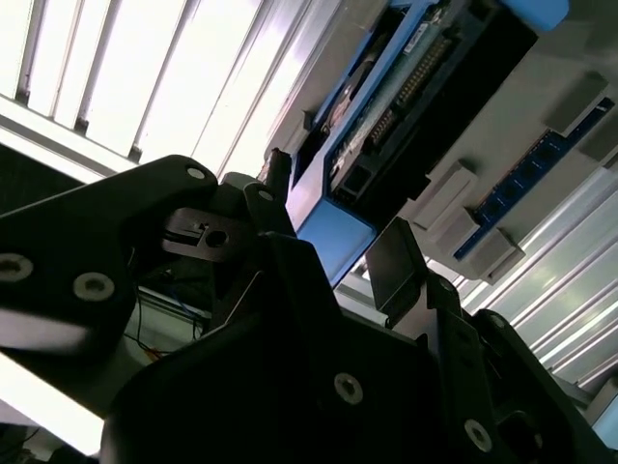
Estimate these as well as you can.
How far from the camera would you say the point at (147, 18) is, in centimetres?
The point at (147, 18) sits about 23.0 cm away.
Estimate the camera's range to the point at (76, 350). (in centimetres)
6.2 cm or so.
How much is the distance from the point at (129, 91) to the point at (147, 18), in centimetres?
It's about 4.7 cm.
